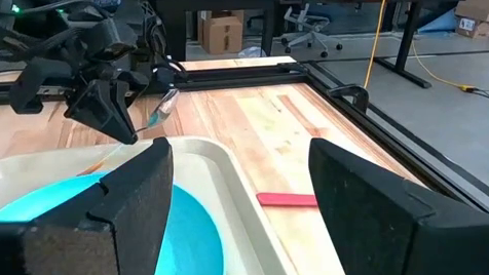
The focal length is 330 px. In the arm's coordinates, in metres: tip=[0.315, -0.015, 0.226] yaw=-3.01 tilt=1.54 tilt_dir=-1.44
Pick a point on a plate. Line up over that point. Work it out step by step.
Plate: pixel (190, 260)
Where the gripper would land: below the picture
Error right in the picture ~ -0.031 m
Error up in the picture ~ 0.147 m
Picture right, in the arm's axes = (cos(yaw), sin(yaw)) = (cos(-3.01), sin(-3.01)) = (-0.991, -0.131)
Picture up, in the arm's axes = (-sin(yaw), cos(yaw)) = (0.131, -0.991)
Move = error right * picture right + error up * picture up = -0.031 * (-0.991, -0.131) + 0.147 * (0.131, -0.991) = (0.050, -0.142) m
New position = tip + move = (0.315, -0.015) + (0.050, -0.142) = (0.365, -0.157) m
Distance to move = sqrt(0.050**2 + (-0.142)**2) = 0.151 m
Lined up already (within 0.02 m)? 0.151 >= 0.02, so no
